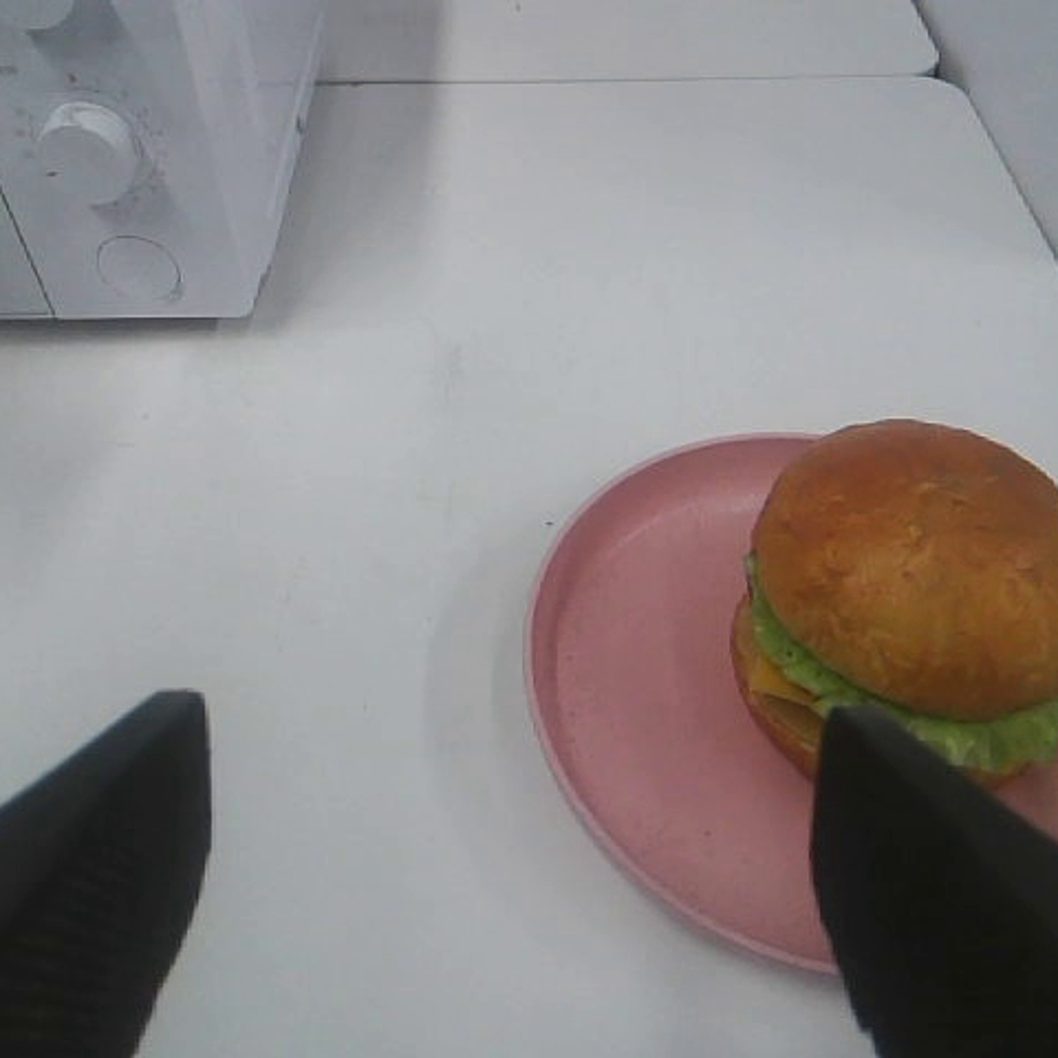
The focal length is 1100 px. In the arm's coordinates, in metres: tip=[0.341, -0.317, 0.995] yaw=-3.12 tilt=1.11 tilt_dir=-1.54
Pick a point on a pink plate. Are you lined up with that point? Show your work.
Pink plate: pixel (633, 664)
Going straight down, the gripper lands: below the picture
Offset right in the picture ~ 0.043 m
Offset up in the picture ~ 0.166 m
Picture right, in the arm's axes = (cos(yaw), sin(yaw)) = (cos(-3.12), sin(-3.12)) = (-1.000, -0.022)
Picture up, in the arm's axes = (-sin(yaw), cos(yaw)) = (0.022, -1.000)
Move = offset right * picture right + offset up * picture up = 0.043 * (-1.000, -0.022) + 0.166 * (0.022, -1.000) = (-0.039, -0.167) m
Goal = tip + move = (0.341, -0.317) + (-0.039, -0.167) = (0.302, -0.484) m
Length of the move = sqrt((-0.039)**2 + (-0.167)**2) = 0.171 m
Lined up (within 0.02 m)? 0.171 >= 0.02, so no
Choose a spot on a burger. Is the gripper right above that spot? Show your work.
Burger: pixel (920, 598)
Going straight down, the gripper lands: below the picture
Offset right in the picture ~ 0.116 m
Offset up in the picture ~ 0.134 m
Picture right, in the arm's axes = (cos(yaw), sin(yaw)) = (cos(-3.12), sin(-3.12)) = (-1.000, -0.022)
Picture up, in the arm's axes = (-sin(yaw), cos(yaw)) = (0.022, -1.000)
Move = offset right * picture right + offset up * picture up = 0.116 * (-1.000, -0.022) + 0.134 * (0.022, -1.000) = (-0.113, -0.137) m
Goal = tip + move = (0.341, -0.317) + (-0.113, -0.137) = (0.228, -0.454) m
Length of the move = sqrt((-0.113)**2 + (-0.137)**2) = 0.178 m
Lined up (within 0.02 m)? 0.178 >= 0.02, so no
